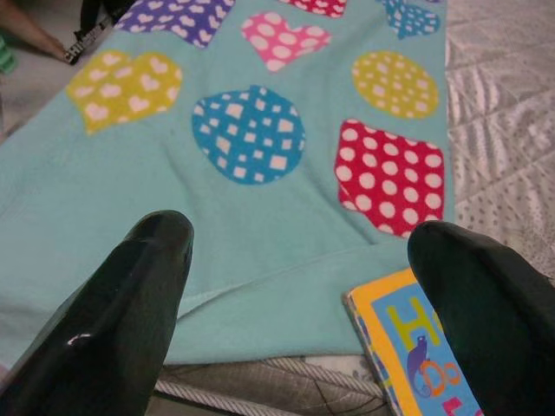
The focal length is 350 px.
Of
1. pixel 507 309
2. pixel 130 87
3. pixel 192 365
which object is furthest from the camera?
pixel 130 87

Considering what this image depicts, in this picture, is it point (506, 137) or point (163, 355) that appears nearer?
point (163, 355)

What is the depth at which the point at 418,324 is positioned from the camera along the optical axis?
33.1 centimetres

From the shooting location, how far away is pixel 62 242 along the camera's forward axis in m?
0.30

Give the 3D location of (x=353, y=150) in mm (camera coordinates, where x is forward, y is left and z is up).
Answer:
(434, -91, 70)

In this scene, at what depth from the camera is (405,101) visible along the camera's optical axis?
1.664ft

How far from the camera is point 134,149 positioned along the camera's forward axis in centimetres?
35.9

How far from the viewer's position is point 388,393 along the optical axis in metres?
0.30

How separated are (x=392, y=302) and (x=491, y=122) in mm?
373

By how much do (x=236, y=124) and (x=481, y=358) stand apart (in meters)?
0.37

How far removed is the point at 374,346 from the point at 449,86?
44.6 centimetres

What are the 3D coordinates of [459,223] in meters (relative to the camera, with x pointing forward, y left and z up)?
(0.423, -0.217, -0.019)

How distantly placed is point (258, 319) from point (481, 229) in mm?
303

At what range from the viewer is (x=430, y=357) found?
319mm

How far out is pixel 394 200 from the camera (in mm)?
411

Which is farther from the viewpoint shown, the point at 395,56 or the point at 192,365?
the point at 395,56

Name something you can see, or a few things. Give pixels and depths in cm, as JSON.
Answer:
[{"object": "book", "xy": [408, 346], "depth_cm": 31.9}]

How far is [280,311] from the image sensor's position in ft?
1.01
